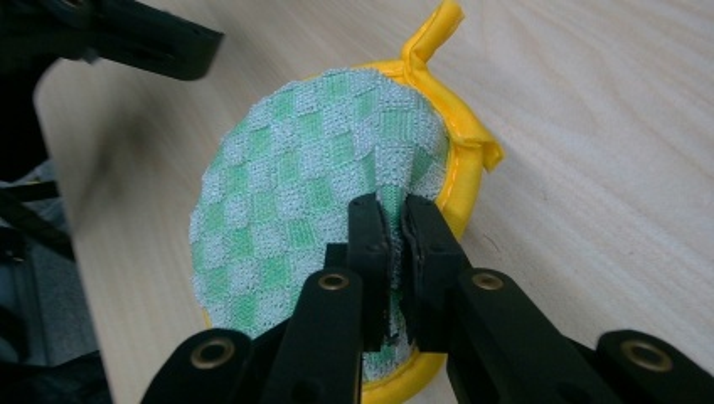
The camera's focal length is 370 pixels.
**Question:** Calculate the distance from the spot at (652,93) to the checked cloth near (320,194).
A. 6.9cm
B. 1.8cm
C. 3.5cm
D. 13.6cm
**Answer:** D. 13.6cm

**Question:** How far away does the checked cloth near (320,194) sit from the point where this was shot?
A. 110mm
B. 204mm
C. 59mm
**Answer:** A. 110mm

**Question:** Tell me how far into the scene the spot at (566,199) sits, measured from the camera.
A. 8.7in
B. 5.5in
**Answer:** B. 5.5in

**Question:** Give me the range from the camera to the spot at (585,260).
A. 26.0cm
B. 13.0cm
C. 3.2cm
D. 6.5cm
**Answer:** B. 13.0cm

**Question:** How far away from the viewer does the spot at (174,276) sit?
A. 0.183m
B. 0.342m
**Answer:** A. 0.183m

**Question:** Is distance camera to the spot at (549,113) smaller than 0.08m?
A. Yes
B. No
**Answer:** B. No

